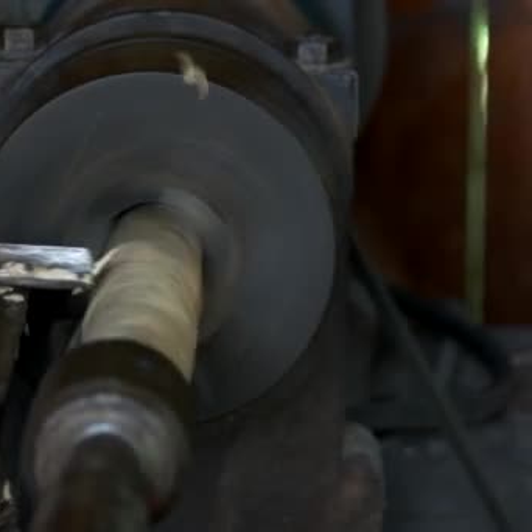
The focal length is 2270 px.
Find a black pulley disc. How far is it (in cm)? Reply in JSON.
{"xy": [170, 164], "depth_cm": 123.2}
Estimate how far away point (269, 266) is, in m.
1.239
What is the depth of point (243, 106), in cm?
121.8
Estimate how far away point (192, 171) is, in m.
1.230
